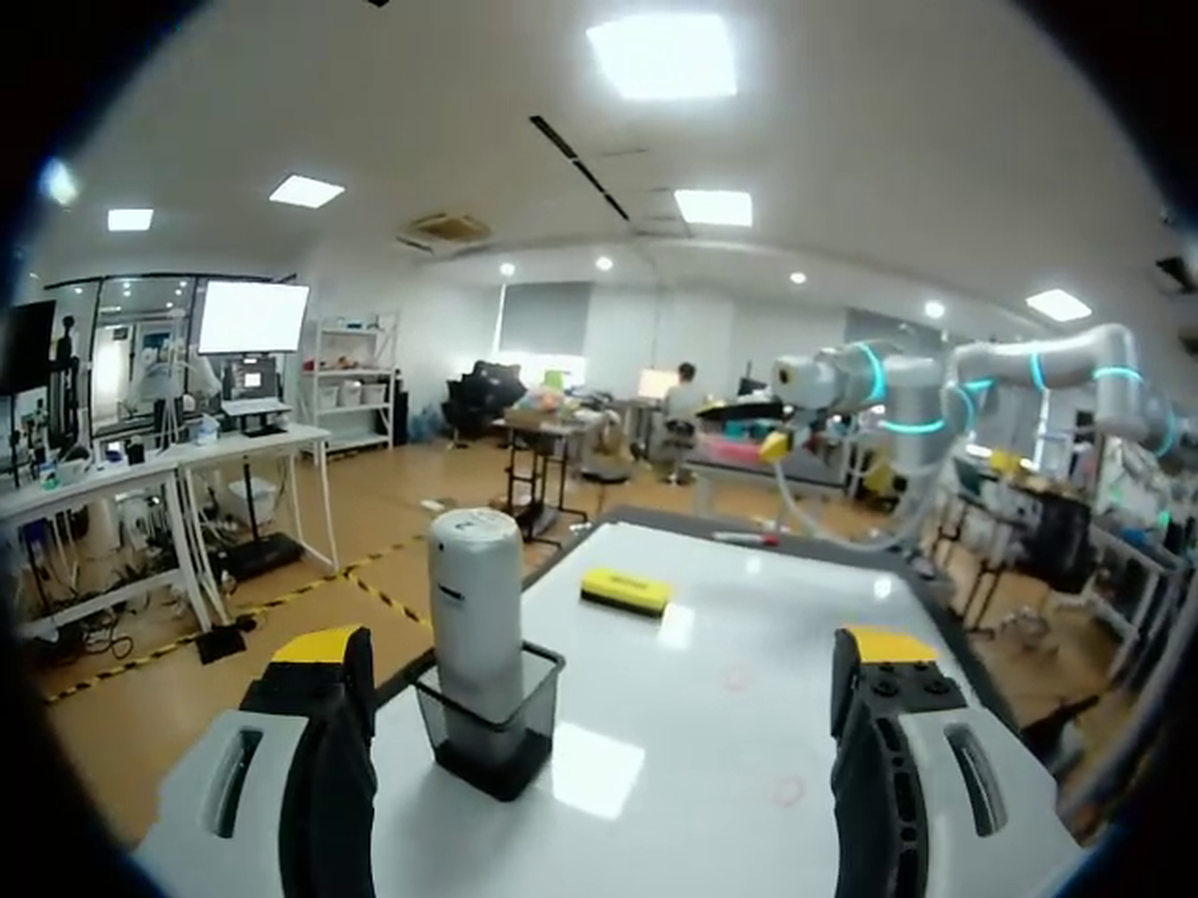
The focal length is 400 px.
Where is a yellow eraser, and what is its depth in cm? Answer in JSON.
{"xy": [624, 592], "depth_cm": 46.6}
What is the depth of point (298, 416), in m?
3.496
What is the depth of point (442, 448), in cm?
479.9
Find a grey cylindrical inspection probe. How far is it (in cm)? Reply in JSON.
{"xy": [476, 608], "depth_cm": 17.8}
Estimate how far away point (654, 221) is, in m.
3.272
